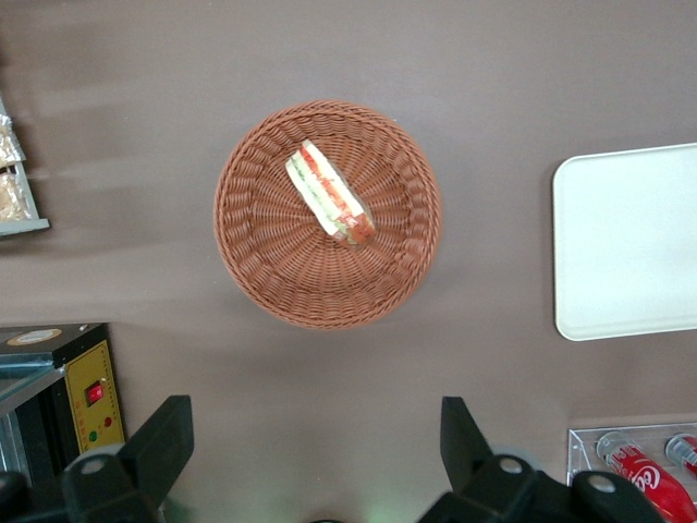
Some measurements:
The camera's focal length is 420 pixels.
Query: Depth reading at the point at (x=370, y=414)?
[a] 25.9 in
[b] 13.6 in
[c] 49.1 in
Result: [a]
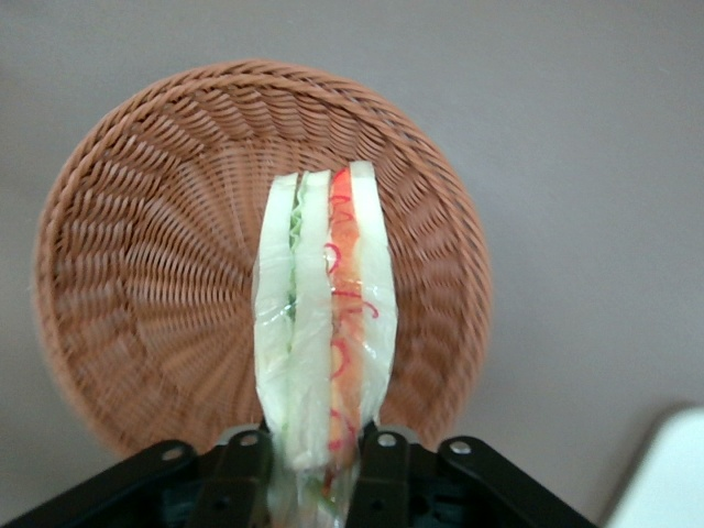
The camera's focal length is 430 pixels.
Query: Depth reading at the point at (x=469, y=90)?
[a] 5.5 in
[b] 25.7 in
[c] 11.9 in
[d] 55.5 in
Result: [c]
